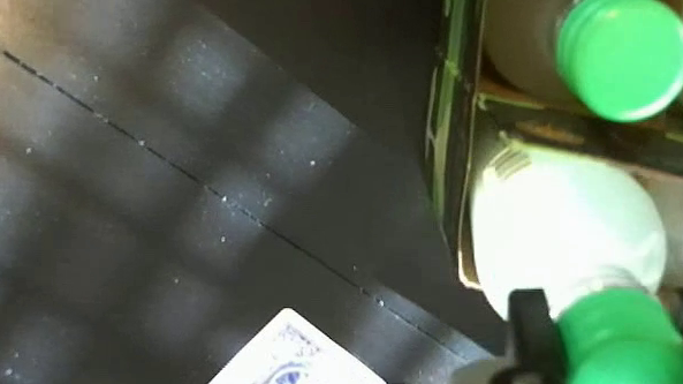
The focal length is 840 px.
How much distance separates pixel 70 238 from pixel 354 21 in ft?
0.496

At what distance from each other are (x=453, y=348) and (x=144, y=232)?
145 millimetres

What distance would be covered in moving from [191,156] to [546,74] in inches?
7.17

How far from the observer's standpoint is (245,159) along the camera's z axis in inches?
14.13

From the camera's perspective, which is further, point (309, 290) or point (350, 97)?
point (309, 290)

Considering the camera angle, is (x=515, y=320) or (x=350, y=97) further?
(x=350, y=97)

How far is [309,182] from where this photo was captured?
0.361m

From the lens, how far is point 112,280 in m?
0.382

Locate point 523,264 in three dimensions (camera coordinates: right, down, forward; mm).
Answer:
(42, 17, 192)

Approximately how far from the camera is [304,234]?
1.213ft

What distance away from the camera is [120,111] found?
1.164 ft

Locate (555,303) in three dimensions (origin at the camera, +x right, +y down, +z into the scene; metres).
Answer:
(0.046, 0.024, 0.176)

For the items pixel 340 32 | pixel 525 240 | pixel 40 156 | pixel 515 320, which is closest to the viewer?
pixel 515 320

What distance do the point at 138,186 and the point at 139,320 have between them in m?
0.063

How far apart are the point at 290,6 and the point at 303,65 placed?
0.023 m

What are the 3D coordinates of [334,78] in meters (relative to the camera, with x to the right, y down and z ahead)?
(-0.002, -0.045, 0.345)

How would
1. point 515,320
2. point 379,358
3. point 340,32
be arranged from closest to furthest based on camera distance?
point 515,320, point 340,32, point 379,358

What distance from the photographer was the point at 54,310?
38.8 centimetres

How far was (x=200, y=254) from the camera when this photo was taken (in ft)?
1.231

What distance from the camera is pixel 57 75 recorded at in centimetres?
35.1

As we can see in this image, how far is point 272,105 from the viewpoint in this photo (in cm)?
35.1

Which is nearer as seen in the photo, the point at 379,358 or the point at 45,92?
the point at 45,92

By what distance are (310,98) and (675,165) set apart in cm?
18.4
